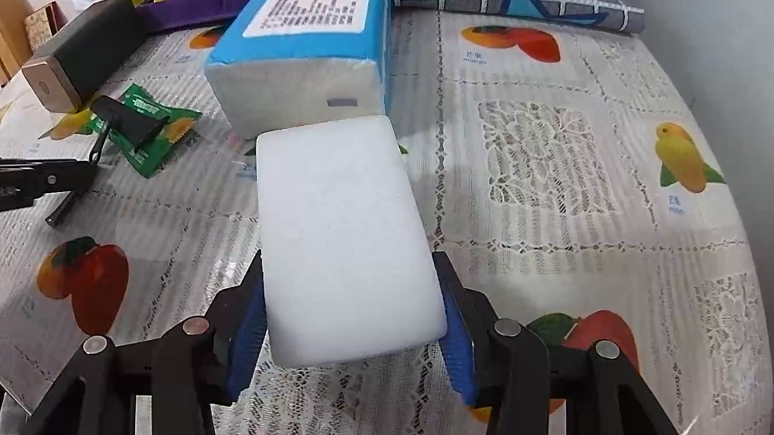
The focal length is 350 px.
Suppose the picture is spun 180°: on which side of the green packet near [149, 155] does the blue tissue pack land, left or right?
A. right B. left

B

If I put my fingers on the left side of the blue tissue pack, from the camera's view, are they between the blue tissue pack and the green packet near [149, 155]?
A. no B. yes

B

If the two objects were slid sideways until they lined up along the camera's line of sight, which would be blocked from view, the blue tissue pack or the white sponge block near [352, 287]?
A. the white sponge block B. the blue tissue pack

B

